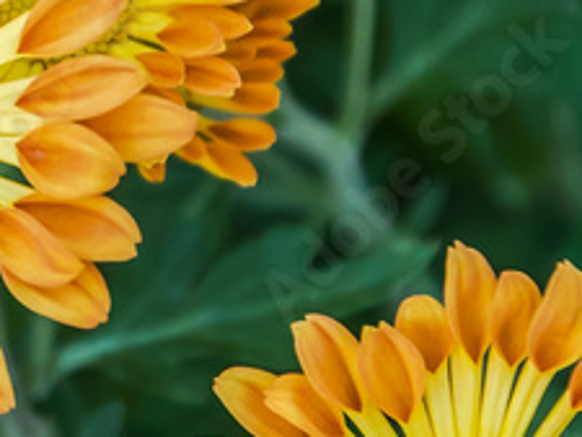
The depth at the green leaf at [257, 298] is 9.1 inches.
Relative to the camera, the spot at pixel [223, 135] sits at a depth of 8.0 inches.
The spot at pixel [21, 270] lies at roughly 7.3 inches from the camera.
From where the picture was taken, the spot at pixel [179, 236] is about 9.5 inches away.
In camera coordinates, the spot at pixel [184, 329] has a depth of 9.2 inches.
